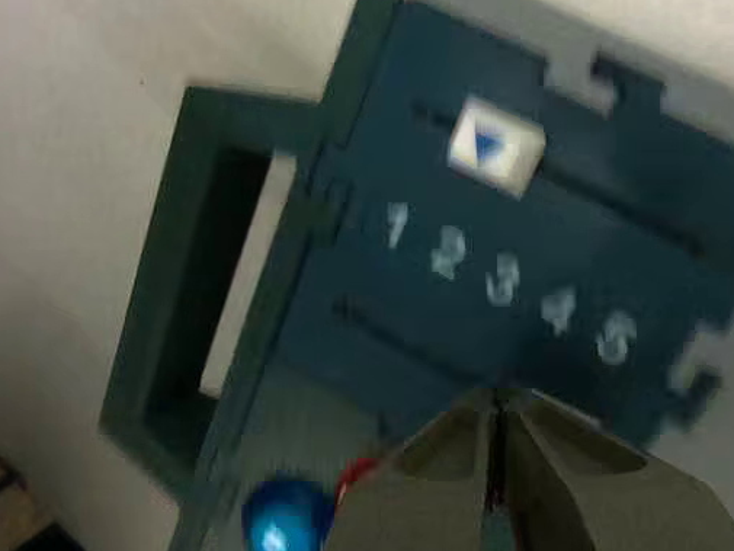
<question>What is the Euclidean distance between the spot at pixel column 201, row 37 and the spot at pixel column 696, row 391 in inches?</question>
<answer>Roughly 9.0 inches.</answer>
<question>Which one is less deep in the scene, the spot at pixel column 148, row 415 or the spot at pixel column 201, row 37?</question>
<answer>The spot at pixel column 148, row 415 is closer to the camera.</answer>
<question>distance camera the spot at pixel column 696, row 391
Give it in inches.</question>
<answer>5.3 inches.</answer>
